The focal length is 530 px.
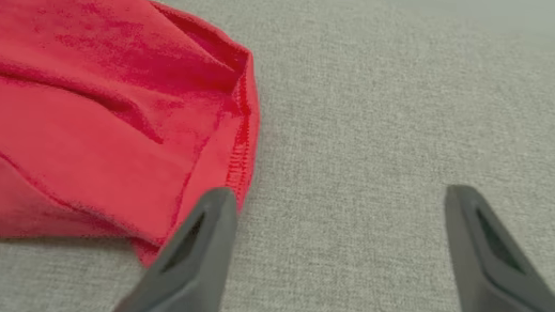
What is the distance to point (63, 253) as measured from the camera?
0.178m

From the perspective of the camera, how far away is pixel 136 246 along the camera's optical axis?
0.594ft

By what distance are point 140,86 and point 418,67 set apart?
0.162 metres

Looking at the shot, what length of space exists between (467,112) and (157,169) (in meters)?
0.169

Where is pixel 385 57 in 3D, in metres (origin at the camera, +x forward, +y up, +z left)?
(0.305, 0.058, -0.064)

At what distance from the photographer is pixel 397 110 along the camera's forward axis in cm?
26.5

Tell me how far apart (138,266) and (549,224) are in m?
0.169

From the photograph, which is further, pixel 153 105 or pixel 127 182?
pixel 153 105

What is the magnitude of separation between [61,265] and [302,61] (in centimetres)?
16.3

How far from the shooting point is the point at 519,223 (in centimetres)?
21.8

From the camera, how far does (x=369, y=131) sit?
9.75 inches

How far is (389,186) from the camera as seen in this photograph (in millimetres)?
223

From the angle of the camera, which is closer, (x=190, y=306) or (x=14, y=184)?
(x=190, y=306)

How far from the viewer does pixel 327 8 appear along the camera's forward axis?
0.352m

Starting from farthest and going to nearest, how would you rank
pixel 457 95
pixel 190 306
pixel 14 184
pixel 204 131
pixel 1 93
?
pixel 457 95, pixel 204 131, pixel 1 93, pixel 14 184, pixel 190 306

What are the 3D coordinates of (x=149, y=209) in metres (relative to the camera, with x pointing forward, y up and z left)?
(0.179, -0.018, 0.042)

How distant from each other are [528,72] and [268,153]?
20.0 centimetres

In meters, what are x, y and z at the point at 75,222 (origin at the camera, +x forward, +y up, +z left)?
(0.173, -0.021, 0.063)

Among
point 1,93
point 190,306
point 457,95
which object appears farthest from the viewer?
point 457,95

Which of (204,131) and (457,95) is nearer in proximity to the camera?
(204,131)

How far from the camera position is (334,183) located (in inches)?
8.60

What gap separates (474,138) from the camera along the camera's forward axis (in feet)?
0.846

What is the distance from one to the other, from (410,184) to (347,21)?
15.1 cm
